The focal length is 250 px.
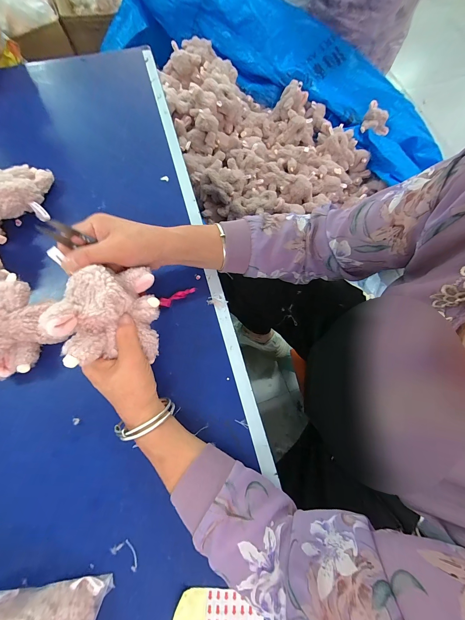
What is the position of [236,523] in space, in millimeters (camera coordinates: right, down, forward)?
(4, 207, 244)

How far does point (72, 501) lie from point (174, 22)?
1.43 m

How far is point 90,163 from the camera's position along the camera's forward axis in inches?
18.18

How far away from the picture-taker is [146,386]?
28.6 cm

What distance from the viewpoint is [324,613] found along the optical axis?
0.650 feet

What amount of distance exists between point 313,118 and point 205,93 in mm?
428

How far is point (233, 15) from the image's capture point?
90.5 centimetres

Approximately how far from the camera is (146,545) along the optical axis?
295mm

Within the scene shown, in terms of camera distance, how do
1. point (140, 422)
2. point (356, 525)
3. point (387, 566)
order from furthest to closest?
point (140, 422) → point (356, 525) → point (387, 566)

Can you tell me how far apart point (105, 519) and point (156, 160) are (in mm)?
549

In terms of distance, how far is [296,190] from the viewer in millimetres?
852

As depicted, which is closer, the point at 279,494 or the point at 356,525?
the point at 356,525

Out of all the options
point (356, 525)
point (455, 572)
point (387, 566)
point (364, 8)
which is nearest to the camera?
point (455, 572)

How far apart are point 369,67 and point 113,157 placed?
112.6 centimetres

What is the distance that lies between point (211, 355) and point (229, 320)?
0.190 ft

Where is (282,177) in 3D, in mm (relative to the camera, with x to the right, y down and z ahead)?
(177, -469, 885)

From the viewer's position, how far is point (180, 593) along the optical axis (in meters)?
0.28

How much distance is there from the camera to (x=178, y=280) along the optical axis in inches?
15.29

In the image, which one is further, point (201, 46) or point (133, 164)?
point (201, 46)

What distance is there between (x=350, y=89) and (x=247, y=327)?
97.2 centimetres

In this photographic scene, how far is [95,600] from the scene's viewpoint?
0.27m

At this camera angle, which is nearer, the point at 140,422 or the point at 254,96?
the point at 140,422

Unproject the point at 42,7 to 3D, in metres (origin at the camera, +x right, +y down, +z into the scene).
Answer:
(-0.676, -1.077, 0.893)
